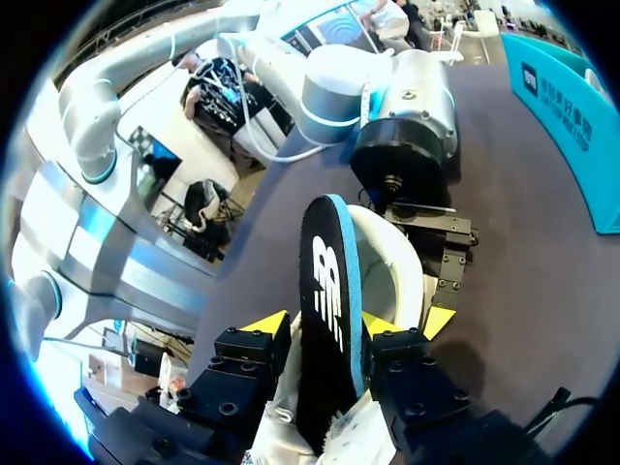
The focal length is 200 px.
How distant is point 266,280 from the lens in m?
0.300

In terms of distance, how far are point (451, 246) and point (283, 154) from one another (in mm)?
487

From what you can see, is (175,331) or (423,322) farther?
(175,331)

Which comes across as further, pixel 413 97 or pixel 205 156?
pixel 205 156

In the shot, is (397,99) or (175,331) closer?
(397,99)

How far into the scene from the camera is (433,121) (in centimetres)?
15.4

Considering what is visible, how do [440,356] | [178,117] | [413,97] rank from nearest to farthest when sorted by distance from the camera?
[440,356] → [413,97] → [178,117]

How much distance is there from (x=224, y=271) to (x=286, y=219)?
17.7 cm

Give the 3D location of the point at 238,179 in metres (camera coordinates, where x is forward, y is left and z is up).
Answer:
(3.001, 1.374, 0.944)

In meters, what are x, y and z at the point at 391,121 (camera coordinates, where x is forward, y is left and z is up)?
(0.114, -0.045, 0.078)

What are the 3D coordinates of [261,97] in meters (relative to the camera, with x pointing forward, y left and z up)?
(1.288, 0.500, 1.123)

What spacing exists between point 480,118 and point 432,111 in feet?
0.630

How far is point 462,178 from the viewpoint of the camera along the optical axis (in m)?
0.204

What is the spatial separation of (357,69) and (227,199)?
2.247m

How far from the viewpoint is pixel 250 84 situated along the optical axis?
46.79 inches

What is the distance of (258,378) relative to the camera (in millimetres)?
62

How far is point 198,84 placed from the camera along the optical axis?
38.75 inches

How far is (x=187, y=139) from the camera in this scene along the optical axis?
2.202 m

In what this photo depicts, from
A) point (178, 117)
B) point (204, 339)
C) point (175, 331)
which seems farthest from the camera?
point (178, 117)

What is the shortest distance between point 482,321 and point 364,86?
0.912 ft

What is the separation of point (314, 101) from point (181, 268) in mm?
671

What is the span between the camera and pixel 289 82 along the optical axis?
265mm

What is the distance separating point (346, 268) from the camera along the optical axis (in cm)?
8.9
